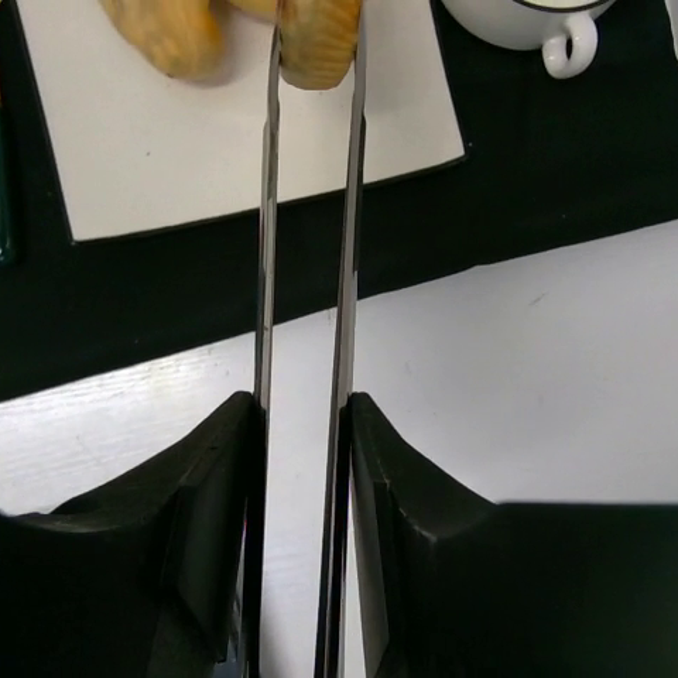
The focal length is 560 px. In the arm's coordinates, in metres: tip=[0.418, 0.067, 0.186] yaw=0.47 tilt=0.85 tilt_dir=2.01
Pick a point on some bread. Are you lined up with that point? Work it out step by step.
Bread: at (175, 34)
Spot straight below the gripper: (305, 362)
Offset right in the image ≈ -0.060 m
Offset up in the image ≈ 0.157 m
Image right, in the arm's axes = (cos(yaw), sin(yaw)) = (cos(0.47), sin(0.47)) = (0.892, 0.453)
Image up, in the arm's axes = (-sin(yaw), cos(yaw)) = (-0.453, 0.892)
Move = offset right · image right + offset up · image up = -0.060 · (0.892, 0.453) + 0.157 · (-0.453, 0.892) = (-0.125, 0.113) m
New position = tip + move = (0.418, 0.067) + (-0.125, 0.113) = (0.293, 0.180) m
Distance to move = √((-0.125)² + 0.113²) = 0.169 m
Lined up (within 0.02 m)? 0.169 ≥ 0.02, so no
